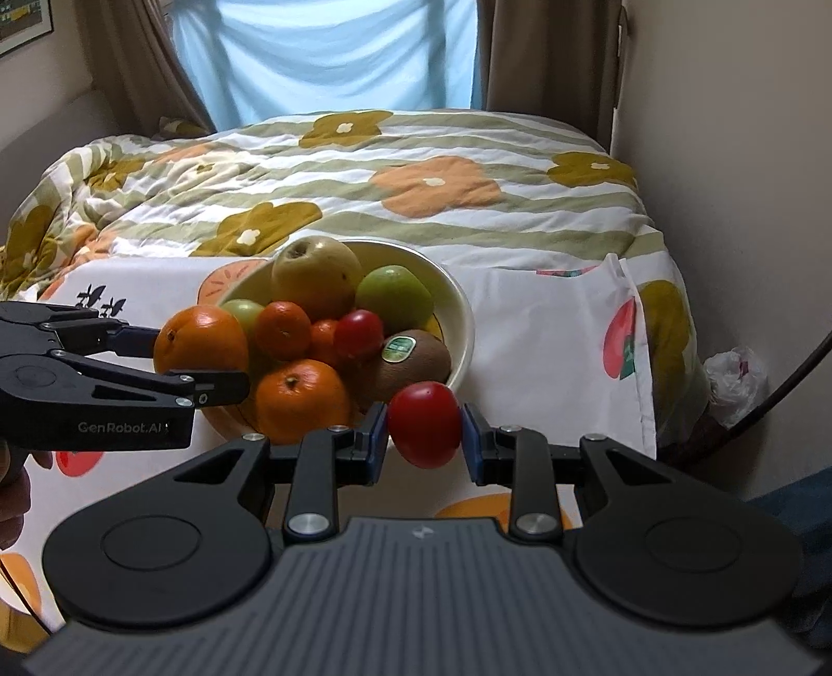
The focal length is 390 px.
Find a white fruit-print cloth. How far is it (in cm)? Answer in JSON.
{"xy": [561, 360], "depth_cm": 27.3}
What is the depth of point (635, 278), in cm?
56.5
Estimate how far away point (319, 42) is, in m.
1.218
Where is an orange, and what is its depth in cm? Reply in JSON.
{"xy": [304, 395], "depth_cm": 20.5}
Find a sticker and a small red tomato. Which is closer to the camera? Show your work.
Sticker: at (397, 350), depth ≈ 22.9 cm
Small red tomato: at (423, 416), depth ≈ 13.0 cm
Depths: 13.0 < 22.9
Answer: small red tomato
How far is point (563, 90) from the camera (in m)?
1.158
